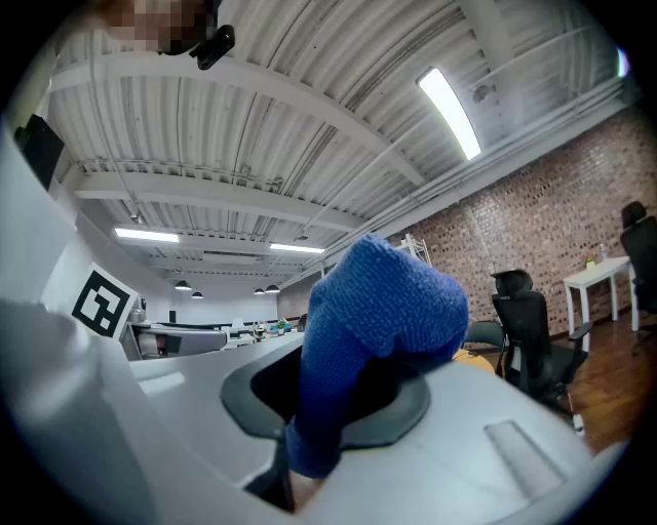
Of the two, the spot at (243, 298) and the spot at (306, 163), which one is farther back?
the spot at (243, 298)
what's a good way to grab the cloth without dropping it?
pinch a thick fold of it firmly and lift slowly so it doesn't slip out.
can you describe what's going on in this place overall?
it's a big indoor room with a white corrugated ceiling, bright lights and a brick wall on the right. a blue cloth is bunched up in the foreground over a pale surface, and there are black office chairs and a white table off to the right.
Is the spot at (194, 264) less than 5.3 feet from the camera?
no
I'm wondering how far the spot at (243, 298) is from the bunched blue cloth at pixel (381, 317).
around 17.1 feet
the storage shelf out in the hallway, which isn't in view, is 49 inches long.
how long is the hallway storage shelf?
the hallway storage shelf is 49 inches long.
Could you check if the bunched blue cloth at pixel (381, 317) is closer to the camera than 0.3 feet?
yes
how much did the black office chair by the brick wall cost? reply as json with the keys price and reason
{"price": null, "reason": "can't tell the price from a photo"}
